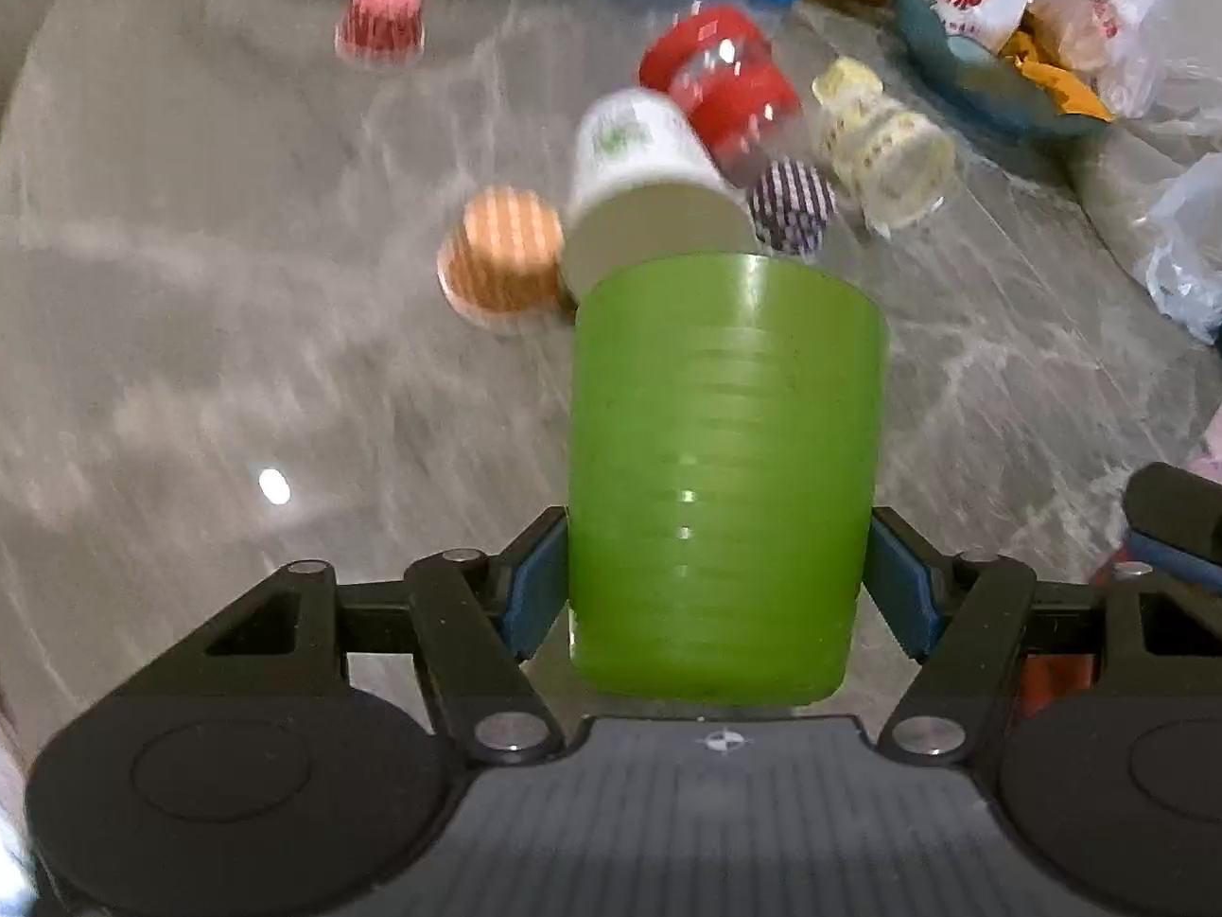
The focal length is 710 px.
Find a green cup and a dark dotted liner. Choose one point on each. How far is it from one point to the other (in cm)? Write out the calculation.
Green cup: at (724, 466), depth ≈ 12.1 cm
Dark dotted liner: at (794, 205), depth ≈ 32.5 cm
Offset across the image ≈ 9.6 cm
Depth offset = 32.5 - 12.1 = 20.4 cm
Total distance = √(offset across the image² + depth offset²) = √(9.6² + 20.4²) = 22.5 cm
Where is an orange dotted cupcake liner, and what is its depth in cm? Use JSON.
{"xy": [501, 253], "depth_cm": 23.5}
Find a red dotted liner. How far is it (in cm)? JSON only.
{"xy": [380, 13], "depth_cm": 29.2}
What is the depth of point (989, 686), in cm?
6.6
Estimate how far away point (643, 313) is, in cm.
12.9
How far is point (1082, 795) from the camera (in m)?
0.05
